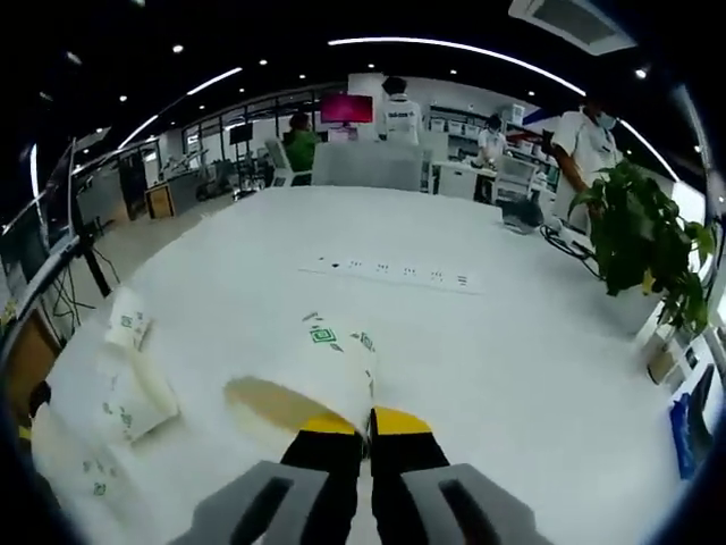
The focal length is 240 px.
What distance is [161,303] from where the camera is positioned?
11.41 inches

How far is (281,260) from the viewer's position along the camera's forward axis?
1.292ft

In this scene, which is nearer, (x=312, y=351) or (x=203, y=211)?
(x=312, y=351)

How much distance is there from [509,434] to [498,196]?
2.62 meters

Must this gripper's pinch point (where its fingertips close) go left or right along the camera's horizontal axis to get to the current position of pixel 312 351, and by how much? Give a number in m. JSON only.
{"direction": "left", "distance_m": 0.034}

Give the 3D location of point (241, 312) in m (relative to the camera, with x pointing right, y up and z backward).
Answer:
(-0.163, -0.029, -0.285)

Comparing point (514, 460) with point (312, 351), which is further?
point (514, 460)

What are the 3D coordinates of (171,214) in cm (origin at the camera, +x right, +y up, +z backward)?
(-350.1, 140.0, -312.3)

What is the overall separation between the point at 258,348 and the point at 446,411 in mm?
203

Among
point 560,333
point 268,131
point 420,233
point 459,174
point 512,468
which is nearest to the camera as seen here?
point 512,468

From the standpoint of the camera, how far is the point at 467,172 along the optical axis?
2062mm

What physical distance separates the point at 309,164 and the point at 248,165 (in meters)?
3.21

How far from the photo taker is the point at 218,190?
393.4 cm

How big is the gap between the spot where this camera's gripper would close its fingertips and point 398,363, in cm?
10.7

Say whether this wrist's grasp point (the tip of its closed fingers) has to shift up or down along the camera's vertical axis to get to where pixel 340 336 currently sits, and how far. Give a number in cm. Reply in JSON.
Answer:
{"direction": "up", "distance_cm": 3.3}

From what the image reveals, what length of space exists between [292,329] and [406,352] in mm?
131

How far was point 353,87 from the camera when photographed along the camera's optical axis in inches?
126.76

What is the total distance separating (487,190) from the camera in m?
2.24

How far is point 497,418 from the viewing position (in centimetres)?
17.3

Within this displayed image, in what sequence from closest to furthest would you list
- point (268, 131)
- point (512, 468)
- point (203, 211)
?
point (512, 468) → point (203, 211) → point (268, 131)

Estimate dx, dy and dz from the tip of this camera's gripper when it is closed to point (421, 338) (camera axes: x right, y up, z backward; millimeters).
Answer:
(52, 2, -130)

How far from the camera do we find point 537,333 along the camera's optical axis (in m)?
0.26

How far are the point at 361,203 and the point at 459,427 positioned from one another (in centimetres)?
62.5

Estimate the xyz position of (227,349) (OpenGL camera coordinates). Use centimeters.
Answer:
(-15.6, -6.6, -23.5)

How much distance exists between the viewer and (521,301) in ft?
1.02

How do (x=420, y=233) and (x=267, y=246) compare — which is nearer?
(x=267, y=246)

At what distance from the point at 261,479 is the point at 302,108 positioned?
550.8 centimetres
